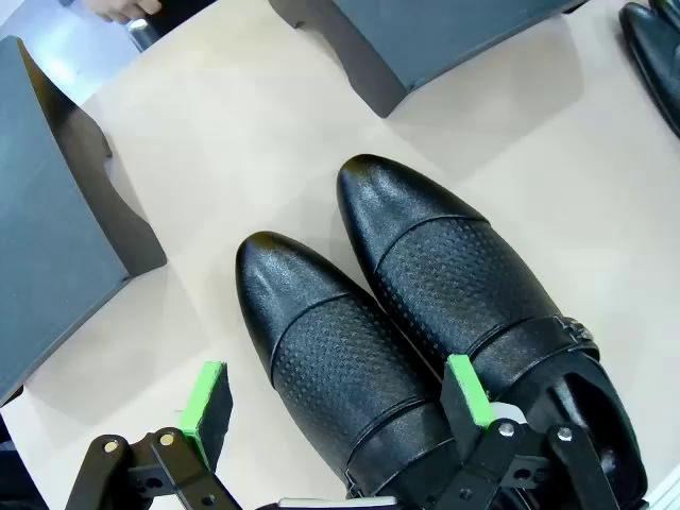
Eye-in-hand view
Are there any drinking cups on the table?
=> No, there are none.
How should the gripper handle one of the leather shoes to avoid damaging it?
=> Grip gently, without scratching or creasing the leather.
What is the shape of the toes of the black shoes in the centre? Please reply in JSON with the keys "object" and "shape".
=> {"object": "shoe toes", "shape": "tapered with rounded tips"}
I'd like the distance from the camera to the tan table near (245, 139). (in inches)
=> 10.8 inches
